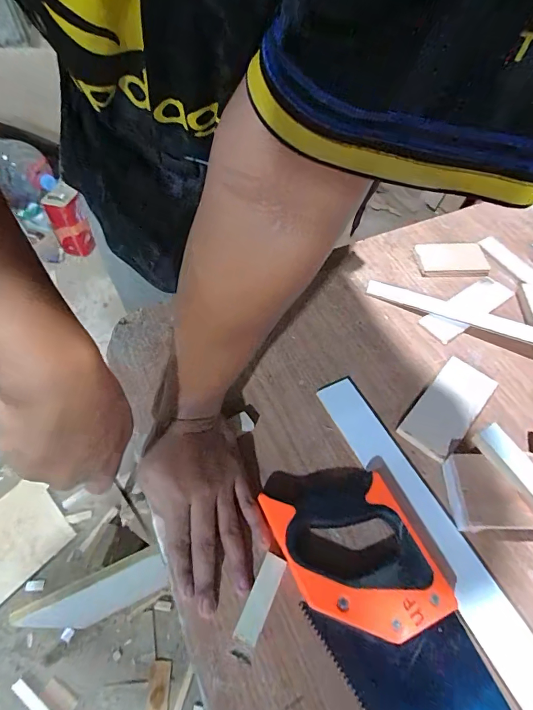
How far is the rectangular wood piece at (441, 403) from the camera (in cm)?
44.2
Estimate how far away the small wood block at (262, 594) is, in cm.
34.4
